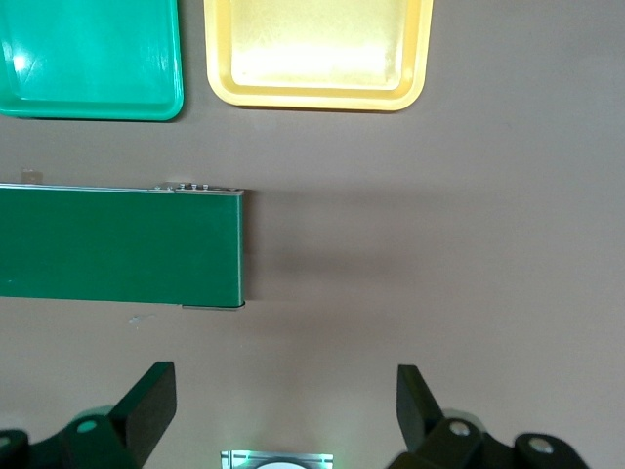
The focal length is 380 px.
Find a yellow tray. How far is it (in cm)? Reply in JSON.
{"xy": [330, 54], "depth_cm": 47.4}
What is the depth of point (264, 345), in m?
0.597
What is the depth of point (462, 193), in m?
0.523
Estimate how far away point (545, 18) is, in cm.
45.8
